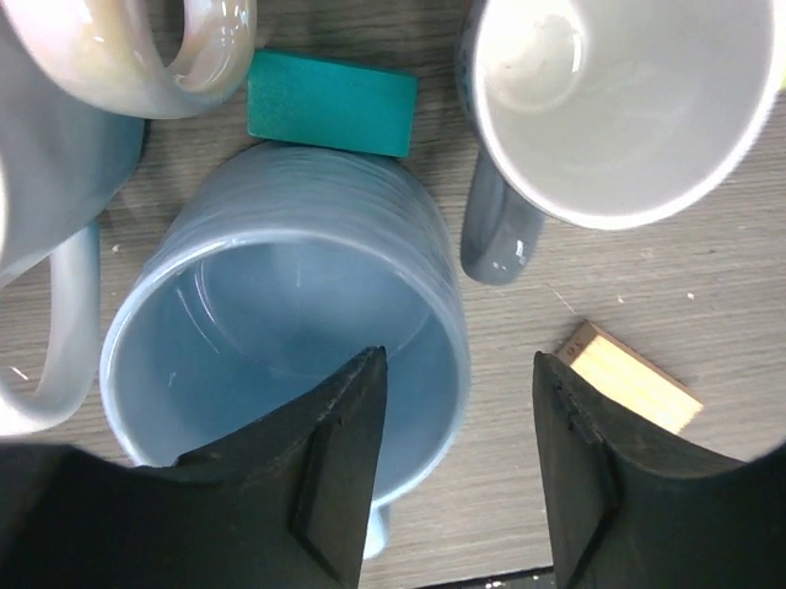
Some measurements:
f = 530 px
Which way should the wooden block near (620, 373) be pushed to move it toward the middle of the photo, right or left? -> left
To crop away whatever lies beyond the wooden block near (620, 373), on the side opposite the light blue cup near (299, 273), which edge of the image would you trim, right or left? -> right
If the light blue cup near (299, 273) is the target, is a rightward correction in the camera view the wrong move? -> yes
